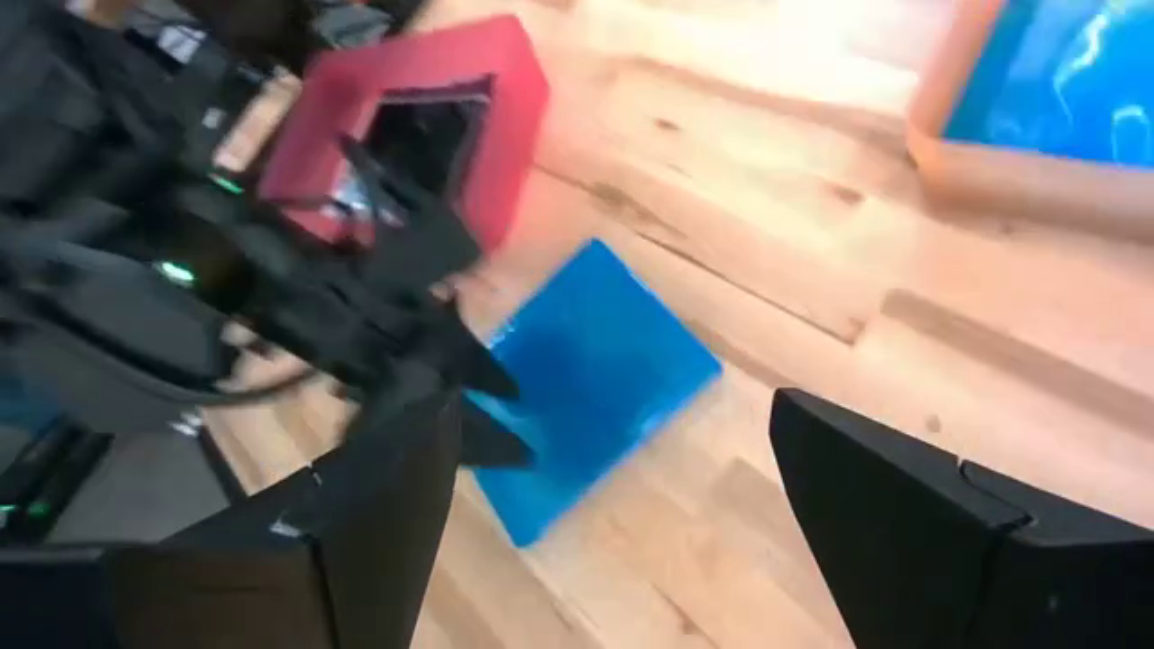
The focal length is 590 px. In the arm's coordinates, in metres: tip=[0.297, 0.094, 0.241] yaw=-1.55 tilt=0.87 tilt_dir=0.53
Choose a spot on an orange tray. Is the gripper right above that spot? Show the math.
Orange tray: pixel (976, 163)
Where the gripper would land: (826, 501)
Gap right in the image ≈ 0.098 m
Gap up in the image ≈ 0.155 m
Image right, in the arm's axes = (cos(yaw), sin(yaw)) = (cos(-1.55), sin(-1.55)) = (0.021, -1.000)
Image up, in the arm's axes = (-sin(yaw), cos(yaw)) = (1.000, 0.021)
Move = gap right × image right + gap up × image up = 0.098 × (0.021, -1.000) + 0.155 × (1.000, 0.021) = (0.157, -0.095) m
Goal = tip + move = (0.297, 0.094) + (0.157, -0.095) = (0.454, -0.001) m
Length of the move = √(0.157² + (-0.095)²) = 0.184 m
Lined up (within 0.02 m)? 0.184 ≥ 0.02, so no
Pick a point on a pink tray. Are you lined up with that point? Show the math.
Pink tray: pixel (514, 65)
Where the gripper would land: (826, 501)
Gap right in the image ≈ -0.175 m
Gap up in the image ≈ 0.332 m
Image right, in the arm's axes = (cos(yaw), sin(yaw)) = (cos(-1.55), sin(-1.55)) = (0.021, -1.000)
Image up, in the arm's axes = (-sin(yaw), cos(yaw)) = (1.000, 0.021)
Move = gap right × image right + gap up × image up = -0.175 × (0.021, -1.000) + 0.332 × (1.000, 0.021) = (0.328, 0.182) m
Goal = tip + move = (0.297, 0.094) + (0.328, 0.182) = (0.625, 0.276) m
Length of the move = √(0.328² + 0.182²) = 0.375 m
Lined up (within 0.02 m)? 0.375 ≥ 0.02, so no
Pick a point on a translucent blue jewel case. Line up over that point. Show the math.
Translucent blue jewel case: pixel (595, 368)
Where the gripper would land: (826, 501)
Gap right in the image ≈ -0.133 m
Gap up in the image ≈ 0.091 m
Image right, in the arm's axes = (cos(yaw), sin(yaw)) = (cos(-1.55), sin(-1.55)) = (0.021, -1.000)
Image up, in the arm's axes = (-sin(yaw), cos(yaw)) = (1.000, 0.021)
Move = gap right × image right + gap up × image up = -0.133 × (0.021, -1.000) + 0.091 × (1.000, 0.021) = (0.088, 0.135) m
Goal = tip + move = (0.297, 0.094) + (0.088, 0.135) = (0.385, 0.229) m
Length of the move = √(0.088² + 0.135²) = 0.161 m
Lined up to begin with (within 0.02 m)? 0.161 ≥ 0.02, so no
